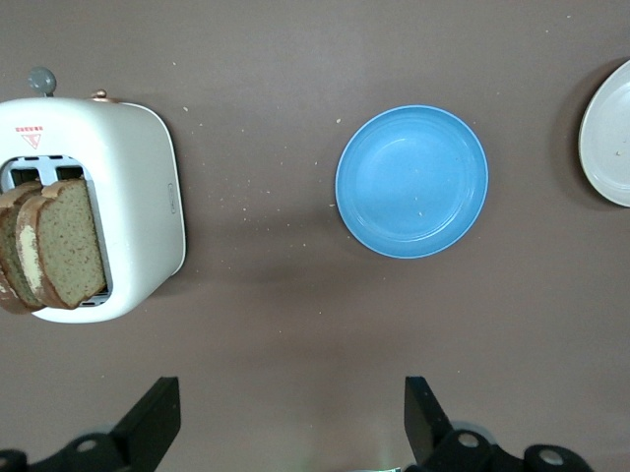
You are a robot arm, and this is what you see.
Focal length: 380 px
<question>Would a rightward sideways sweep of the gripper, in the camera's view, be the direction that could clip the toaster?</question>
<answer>no</answer>
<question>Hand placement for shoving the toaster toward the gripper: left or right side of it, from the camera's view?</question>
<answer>left</answer>
